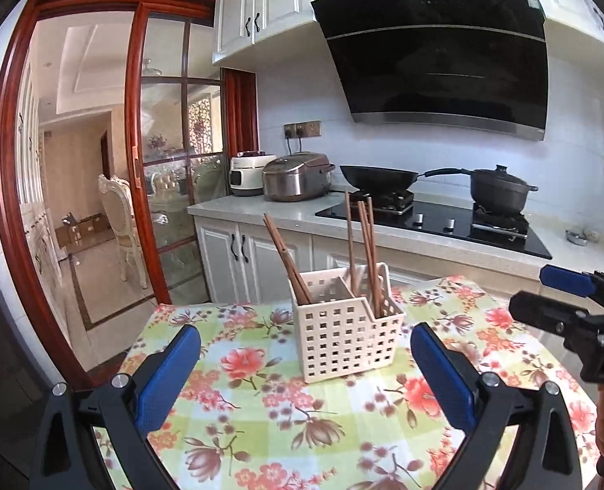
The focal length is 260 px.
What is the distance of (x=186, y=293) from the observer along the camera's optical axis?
4.918 feet

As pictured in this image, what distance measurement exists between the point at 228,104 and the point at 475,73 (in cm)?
141.0

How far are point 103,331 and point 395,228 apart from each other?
2.041 metres

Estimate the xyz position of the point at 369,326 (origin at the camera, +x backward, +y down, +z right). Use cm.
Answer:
(-30.9, 10.4, 8.6)

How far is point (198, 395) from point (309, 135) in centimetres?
137.1

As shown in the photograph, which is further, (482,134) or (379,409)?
(482,134)

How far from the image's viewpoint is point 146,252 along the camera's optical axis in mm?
1210

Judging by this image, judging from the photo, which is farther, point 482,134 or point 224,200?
point 224,200

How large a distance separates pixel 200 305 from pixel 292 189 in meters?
0.715

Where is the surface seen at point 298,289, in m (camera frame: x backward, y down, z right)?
(-0.343, 0.060, -0.005)

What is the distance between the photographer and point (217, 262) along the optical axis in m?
1.272

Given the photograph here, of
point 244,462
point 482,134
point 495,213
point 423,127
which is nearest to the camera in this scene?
point 244,462

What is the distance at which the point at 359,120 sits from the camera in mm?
1089

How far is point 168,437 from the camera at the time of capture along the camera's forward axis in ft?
0.763

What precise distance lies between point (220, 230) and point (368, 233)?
0.934 metres

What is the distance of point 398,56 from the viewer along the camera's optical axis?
0.739m

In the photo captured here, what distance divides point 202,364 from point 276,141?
56.26 inches

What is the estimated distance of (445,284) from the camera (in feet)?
1.862

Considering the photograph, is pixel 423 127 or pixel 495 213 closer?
pixel 495 213

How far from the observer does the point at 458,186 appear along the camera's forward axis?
3.267ft

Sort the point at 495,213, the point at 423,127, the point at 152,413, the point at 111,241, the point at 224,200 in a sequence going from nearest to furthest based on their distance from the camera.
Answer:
the point at 152,413 → the point at 495,213 → the point at 423,127 → the point at 224,200 → the point at 111,241

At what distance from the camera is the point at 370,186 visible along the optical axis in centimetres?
88.2

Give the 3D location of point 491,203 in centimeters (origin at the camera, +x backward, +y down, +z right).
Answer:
(-64.6, -13.9, 60.3)
